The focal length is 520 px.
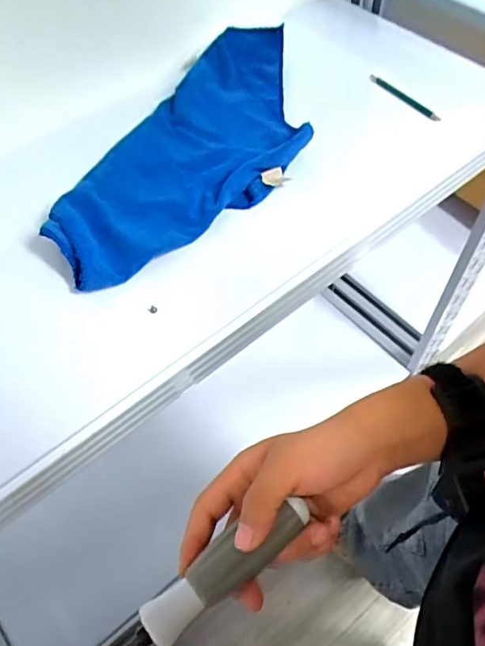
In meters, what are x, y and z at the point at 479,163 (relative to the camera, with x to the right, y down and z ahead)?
(0.297, -0.201, 0.660)

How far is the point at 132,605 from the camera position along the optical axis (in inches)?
52.45

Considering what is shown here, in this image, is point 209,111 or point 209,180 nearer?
point 209,180

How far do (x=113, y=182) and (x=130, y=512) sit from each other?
3.225 ft

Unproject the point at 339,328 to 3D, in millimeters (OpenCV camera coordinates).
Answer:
(255, 14, 1376)

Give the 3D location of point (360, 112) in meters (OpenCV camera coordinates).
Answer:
(0.175, -0.311, 0.775)

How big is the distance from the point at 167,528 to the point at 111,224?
1022 mm

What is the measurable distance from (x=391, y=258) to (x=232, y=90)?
0.90 m

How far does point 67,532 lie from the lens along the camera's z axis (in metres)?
1.28

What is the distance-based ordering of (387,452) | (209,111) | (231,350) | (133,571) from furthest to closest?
(133,571), (209,111), (231,350), (387,452)

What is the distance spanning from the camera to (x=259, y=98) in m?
0.71

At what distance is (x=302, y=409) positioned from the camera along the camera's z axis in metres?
1.39

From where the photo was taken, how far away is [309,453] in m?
0.32

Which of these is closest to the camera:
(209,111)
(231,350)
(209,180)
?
(231,350)

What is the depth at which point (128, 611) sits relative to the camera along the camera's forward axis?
133.7 cm

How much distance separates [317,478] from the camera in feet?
1.02

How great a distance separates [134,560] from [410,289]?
109.6 cm

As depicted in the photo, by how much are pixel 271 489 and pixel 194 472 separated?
1.11 metres

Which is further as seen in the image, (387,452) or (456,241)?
(456,241)

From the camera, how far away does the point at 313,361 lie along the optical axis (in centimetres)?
135.7

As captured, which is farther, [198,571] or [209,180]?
[209,180]

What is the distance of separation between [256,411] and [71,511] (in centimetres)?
52.0

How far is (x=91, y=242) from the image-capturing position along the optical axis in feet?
1.84
